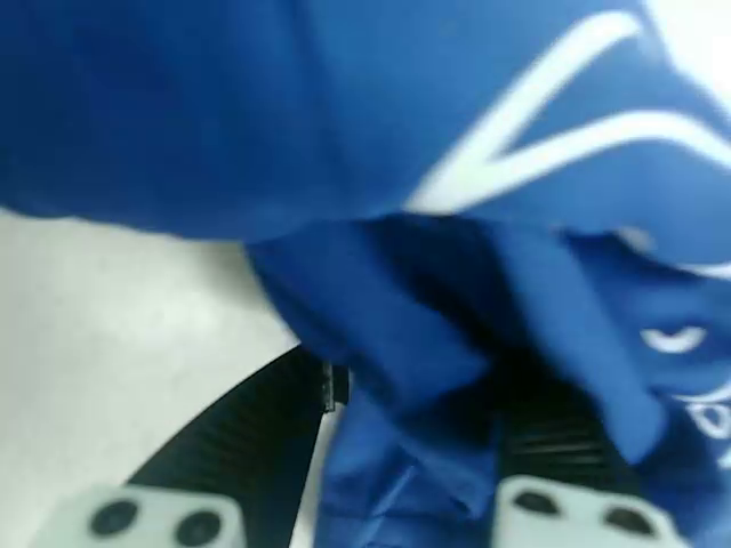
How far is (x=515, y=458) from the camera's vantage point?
0.086 metres

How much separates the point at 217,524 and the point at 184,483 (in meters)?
0.012

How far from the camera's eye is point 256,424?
9.7 centimetres

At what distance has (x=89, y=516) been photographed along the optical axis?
0.232 ft

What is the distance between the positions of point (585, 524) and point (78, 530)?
0.069 m

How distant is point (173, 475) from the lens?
0.271 feet

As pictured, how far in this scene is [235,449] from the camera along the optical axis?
0.296 ft

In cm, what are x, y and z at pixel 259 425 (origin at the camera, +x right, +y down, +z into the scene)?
(-2.2, 2.8, 9.7)

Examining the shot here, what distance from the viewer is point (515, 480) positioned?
0.080m

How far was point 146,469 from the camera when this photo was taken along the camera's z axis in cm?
8.3

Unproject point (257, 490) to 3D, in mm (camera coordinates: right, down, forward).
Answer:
(-19, 34, 82)

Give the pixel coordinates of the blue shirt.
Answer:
[457, 137]

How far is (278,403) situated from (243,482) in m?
0.022

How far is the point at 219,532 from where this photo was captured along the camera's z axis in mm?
72
